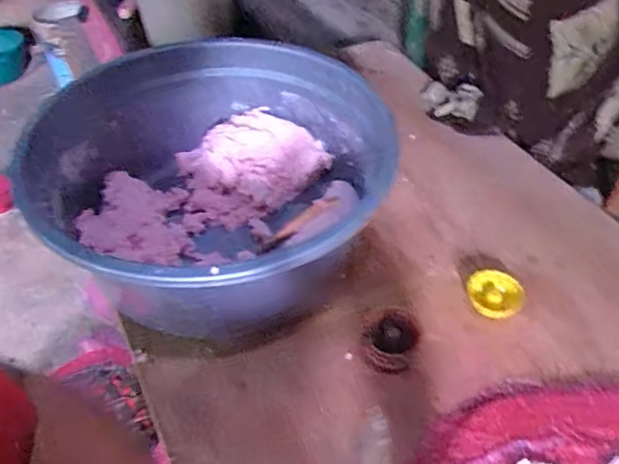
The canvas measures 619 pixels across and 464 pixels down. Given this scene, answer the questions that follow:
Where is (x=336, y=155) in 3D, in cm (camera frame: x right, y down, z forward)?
(3.8, -10.7, 76.6)

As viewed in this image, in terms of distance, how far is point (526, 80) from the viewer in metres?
0.87

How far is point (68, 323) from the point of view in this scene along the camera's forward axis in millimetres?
1829

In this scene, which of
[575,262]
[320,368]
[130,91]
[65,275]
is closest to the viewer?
[320,368]

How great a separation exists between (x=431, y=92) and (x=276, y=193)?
1.261 feet

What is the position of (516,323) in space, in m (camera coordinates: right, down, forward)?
(0.238, 0.105, 0.628)

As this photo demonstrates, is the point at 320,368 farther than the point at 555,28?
No

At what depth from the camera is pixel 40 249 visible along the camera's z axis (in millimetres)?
1863

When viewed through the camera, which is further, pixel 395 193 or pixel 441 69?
pixel 441 69

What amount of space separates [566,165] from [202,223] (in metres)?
0.56

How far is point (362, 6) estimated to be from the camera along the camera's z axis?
1545 mm

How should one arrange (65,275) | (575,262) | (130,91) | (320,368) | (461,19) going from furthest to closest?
(65,275) → (461,19) → (130,91) → (575,262) → (320,368)

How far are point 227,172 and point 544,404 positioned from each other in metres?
0.49

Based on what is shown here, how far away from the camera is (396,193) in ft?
2.64

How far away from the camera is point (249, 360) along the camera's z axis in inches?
24.04

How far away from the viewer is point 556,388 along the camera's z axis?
0.58 m

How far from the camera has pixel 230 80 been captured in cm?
76.9

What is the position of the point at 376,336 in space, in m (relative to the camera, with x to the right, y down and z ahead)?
(0.072, 0.112, 0.586)

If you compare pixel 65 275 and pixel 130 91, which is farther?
pixel 65 275

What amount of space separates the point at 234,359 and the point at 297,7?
1243 mm

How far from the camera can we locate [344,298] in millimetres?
659

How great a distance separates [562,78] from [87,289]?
153.9 cm

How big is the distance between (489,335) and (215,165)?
16.69 inches
